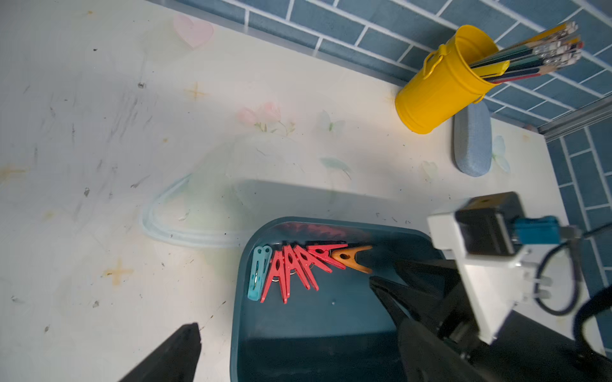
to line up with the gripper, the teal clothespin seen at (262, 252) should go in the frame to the right.
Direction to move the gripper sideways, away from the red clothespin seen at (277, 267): right.
